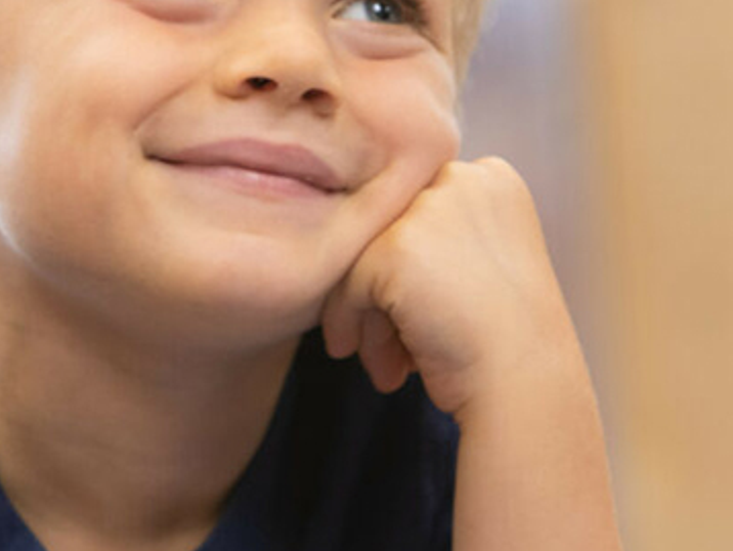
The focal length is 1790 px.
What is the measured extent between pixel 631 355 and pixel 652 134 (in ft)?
0.92

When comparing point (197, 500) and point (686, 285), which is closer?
point (197, 500)

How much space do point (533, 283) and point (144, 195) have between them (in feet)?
0.52

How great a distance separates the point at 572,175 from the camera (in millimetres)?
2526

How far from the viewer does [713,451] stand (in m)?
2.24

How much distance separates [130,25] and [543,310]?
7.8 inches

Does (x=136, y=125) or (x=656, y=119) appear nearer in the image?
(x=136, y=125)

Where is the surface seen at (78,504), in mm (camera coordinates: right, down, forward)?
(-130, 104, 805)

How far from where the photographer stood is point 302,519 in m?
0.79

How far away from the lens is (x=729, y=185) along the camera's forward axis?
2256 mm

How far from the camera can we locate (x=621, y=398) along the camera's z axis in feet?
7.48

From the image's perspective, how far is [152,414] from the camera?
2.64ft

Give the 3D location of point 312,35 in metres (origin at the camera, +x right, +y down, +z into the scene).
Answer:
(-0.02, -0.09, 0.69)

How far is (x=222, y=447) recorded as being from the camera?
2.68ft

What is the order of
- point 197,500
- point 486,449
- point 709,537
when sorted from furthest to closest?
point 709,537, point 197,500, point 486,449

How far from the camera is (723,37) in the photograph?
2.26m

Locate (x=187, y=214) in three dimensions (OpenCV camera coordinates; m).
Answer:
(-0.07, -0.02, 0.70)

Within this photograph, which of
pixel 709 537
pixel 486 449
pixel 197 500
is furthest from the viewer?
pixel 709 537

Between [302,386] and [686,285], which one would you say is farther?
[686,285]

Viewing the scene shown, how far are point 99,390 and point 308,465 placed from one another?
101 mm

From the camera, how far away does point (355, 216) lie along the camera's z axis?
72cm

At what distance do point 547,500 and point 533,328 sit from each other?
2.9 inches

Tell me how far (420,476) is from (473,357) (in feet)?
0.36
